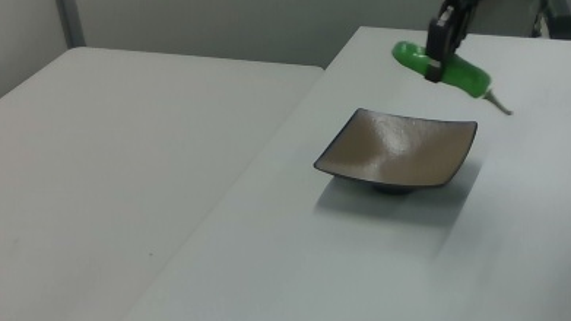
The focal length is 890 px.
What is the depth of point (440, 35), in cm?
114.5
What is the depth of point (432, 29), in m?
1.143
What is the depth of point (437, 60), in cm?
119.8
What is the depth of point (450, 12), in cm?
114.3
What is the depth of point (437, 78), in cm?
121.9
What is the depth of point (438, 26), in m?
1.135
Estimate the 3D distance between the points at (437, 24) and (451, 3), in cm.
3.5
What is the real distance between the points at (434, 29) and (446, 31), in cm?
1.7
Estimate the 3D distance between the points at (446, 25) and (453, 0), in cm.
3.6
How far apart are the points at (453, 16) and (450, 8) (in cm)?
1.2
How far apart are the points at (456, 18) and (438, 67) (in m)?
0.077
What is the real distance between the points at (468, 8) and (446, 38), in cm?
7.0
